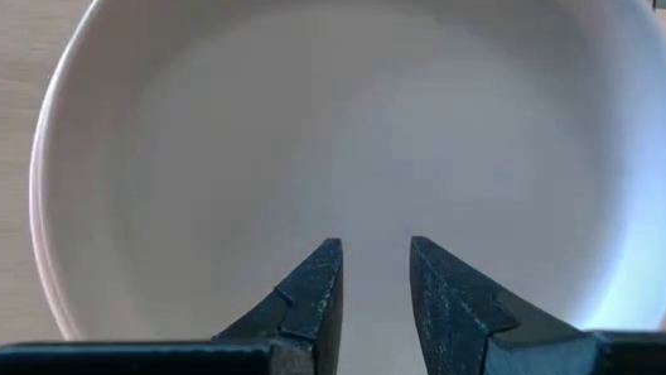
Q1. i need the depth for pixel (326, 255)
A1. Pixel (326, 255) sits 0.090 m from the camera.

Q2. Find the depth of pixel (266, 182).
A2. From where the picture was taken, pixel (266, 182) is about 0.148 m away.

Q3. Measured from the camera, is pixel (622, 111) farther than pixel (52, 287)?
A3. yes

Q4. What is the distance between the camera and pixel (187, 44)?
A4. From the viewpoint of this photo, pixel (187, 44) is 0.137 m away.

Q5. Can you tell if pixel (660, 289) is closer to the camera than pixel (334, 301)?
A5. no

